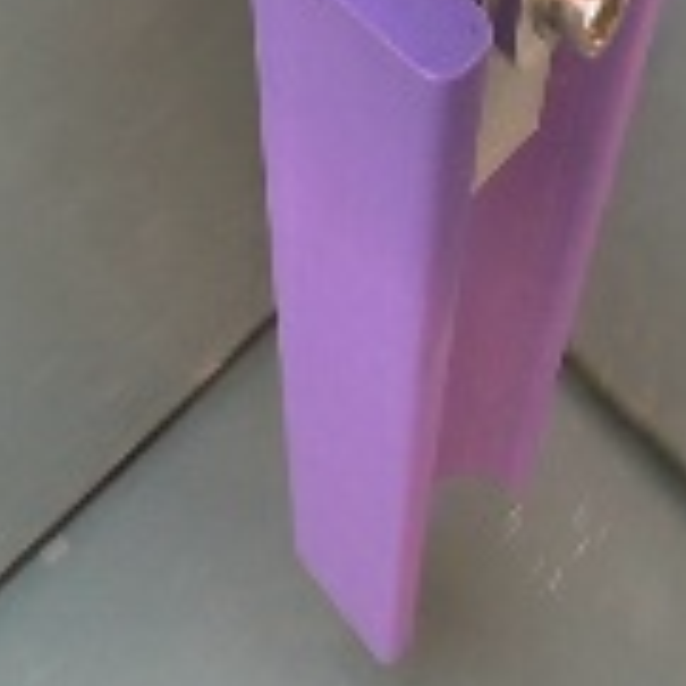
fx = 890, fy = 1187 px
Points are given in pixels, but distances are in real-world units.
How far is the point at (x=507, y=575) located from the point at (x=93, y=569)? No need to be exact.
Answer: 15 cm
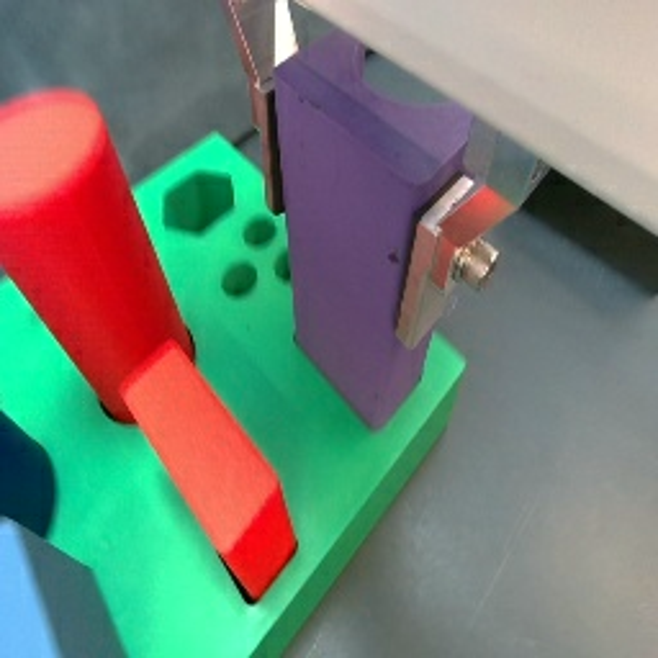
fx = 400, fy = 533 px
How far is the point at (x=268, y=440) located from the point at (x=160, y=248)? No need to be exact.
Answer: 13 cm
